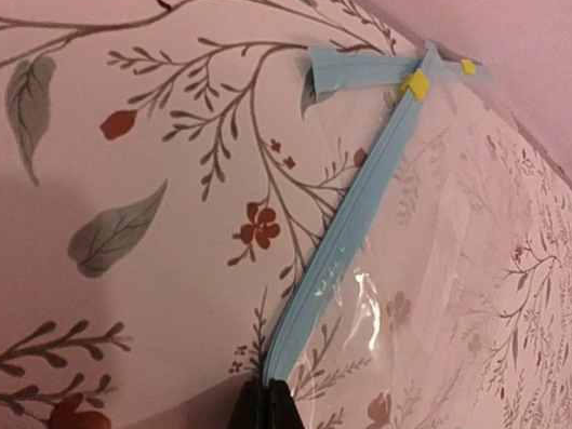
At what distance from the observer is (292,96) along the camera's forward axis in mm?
122

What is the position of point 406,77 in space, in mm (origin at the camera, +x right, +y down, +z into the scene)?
(59, -66, 165)

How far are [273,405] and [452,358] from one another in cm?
11.9

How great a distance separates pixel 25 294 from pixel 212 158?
62 millimetres

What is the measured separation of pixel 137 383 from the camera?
0.264 feet

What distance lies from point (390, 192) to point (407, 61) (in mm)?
74

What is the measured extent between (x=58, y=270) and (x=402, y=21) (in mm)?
206

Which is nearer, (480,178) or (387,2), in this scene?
(387,2)

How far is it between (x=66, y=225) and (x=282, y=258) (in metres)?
0.06

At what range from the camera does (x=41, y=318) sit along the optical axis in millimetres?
70

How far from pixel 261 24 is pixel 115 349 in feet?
0.37

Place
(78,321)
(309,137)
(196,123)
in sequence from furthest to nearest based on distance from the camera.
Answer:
(309,137)
(196,123)
(78,321)

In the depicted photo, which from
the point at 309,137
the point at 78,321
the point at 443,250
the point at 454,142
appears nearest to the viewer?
the point at 78,321

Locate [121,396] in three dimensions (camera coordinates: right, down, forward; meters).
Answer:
(-0.040, 0.045, 0.077)

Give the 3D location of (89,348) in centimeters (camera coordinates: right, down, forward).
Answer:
(-4.6, 3.2, 7.5)

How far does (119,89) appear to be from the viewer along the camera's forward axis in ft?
0.29

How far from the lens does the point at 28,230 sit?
7.1 centimetres

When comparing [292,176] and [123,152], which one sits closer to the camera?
[123,152]

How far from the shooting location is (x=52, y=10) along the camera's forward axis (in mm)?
78

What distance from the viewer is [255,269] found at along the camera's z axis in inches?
4.12

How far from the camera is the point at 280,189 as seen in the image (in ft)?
0.37

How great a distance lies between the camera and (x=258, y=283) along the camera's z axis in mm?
105

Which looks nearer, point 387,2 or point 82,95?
point 82,95
